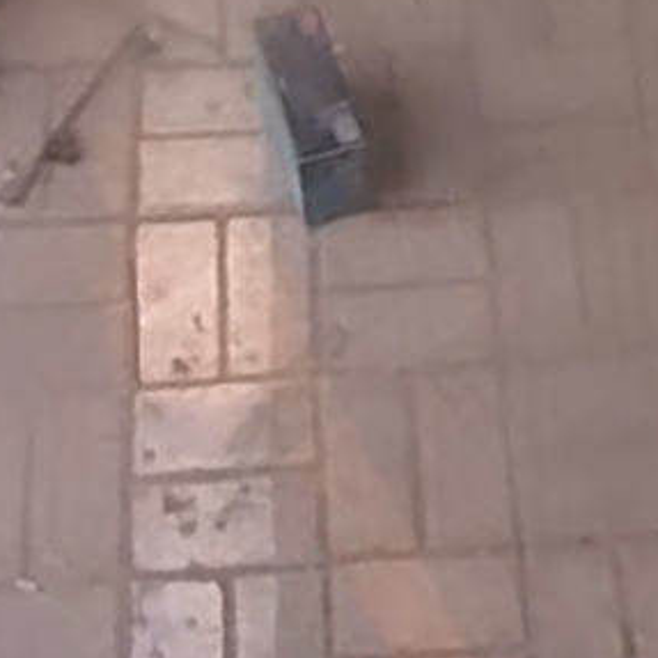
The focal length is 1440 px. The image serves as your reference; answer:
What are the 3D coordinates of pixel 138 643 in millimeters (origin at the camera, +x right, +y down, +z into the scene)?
(-180, 300, 1446)

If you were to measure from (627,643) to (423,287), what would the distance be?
422 mm

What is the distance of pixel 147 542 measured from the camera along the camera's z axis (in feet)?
4.841

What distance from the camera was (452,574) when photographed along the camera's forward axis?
4.781ft

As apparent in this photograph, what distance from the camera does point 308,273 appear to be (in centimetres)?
156.8

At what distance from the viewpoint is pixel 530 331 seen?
1.527 metres

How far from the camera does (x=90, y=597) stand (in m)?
1.460

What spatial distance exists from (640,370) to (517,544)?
226 mm

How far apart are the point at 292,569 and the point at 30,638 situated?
0.833ft

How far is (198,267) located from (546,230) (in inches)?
15.03

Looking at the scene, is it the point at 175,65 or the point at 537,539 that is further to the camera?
the point at 175,65

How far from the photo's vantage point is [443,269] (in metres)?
1.557

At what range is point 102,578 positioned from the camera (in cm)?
146.5

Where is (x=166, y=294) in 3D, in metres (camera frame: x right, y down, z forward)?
(-0.173, -0.038, 1.578)

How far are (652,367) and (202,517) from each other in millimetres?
488

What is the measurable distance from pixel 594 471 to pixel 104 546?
0.495 m

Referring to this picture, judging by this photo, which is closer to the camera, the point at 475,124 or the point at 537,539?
the point at 537,539

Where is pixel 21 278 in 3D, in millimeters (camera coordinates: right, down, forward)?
(-327, -56, 1592)

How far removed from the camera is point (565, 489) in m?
1.475

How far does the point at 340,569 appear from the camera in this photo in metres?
1.462

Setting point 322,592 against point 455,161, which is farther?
point 455,161
